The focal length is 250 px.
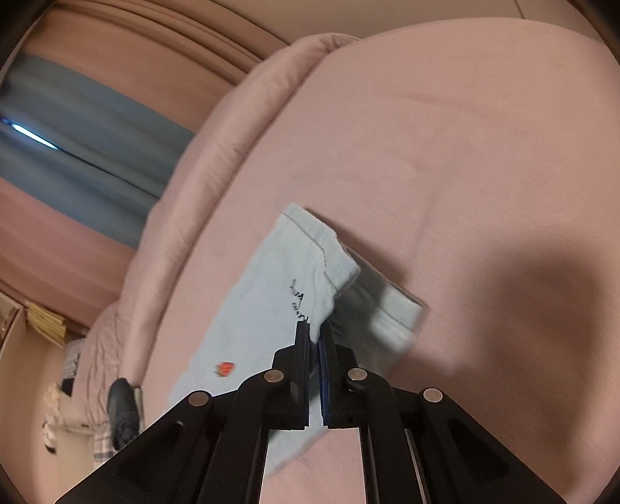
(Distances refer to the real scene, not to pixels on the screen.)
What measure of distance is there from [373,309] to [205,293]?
0.296 m

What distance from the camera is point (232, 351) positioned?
21.8 cm

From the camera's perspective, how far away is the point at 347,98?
0.876 ft

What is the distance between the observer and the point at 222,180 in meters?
0.485

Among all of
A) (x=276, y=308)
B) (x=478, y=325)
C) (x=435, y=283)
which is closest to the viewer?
(x=478, y=325)

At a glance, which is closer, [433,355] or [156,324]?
[433,355]

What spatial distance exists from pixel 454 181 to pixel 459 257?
0.050 metres

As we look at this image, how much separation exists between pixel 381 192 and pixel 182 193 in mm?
492

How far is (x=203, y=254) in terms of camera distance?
441 mm

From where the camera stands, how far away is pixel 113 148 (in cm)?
85.2

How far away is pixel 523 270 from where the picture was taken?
82mm

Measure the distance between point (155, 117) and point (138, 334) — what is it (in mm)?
999

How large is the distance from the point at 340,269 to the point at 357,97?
230 millimetres

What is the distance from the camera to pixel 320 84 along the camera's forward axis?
0.360 metres

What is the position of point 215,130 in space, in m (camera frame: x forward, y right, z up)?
(0.504, -0.221, 0.288)

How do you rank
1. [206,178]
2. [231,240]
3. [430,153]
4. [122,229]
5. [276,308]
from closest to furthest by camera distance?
[430,153]
[276,308]
[231,240]
[206,178]
[122,229]

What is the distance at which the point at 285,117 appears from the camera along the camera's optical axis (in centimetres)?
41.1

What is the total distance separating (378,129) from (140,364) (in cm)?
84.1

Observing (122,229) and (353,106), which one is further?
(122,229)

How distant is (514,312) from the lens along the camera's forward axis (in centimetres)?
7.9

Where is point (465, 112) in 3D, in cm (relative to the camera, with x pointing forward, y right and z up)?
(13.3, 11.2, 10.3)

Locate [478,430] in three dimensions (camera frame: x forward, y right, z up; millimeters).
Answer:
(43, 47, -49)

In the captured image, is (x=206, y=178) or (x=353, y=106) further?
(x=206, y=178)
